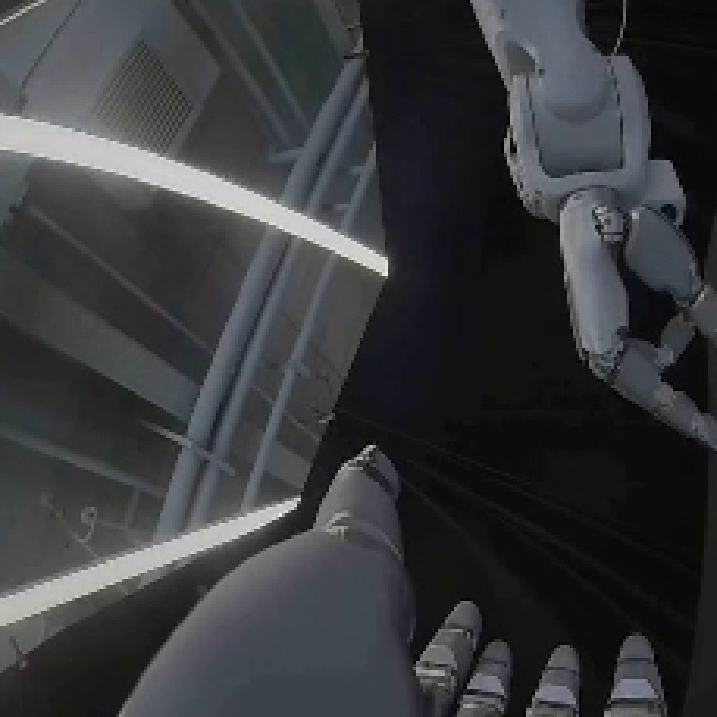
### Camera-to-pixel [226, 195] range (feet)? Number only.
5.1

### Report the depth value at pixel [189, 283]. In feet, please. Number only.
7.6

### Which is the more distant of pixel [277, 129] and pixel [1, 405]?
pixel [277, 129]

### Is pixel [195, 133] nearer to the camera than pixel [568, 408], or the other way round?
pixel [568, 408]

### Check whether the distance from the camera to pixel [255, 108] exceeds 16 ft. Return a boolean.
false

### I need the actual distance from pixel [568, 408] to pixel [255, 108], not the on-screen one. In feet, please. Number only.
7.9

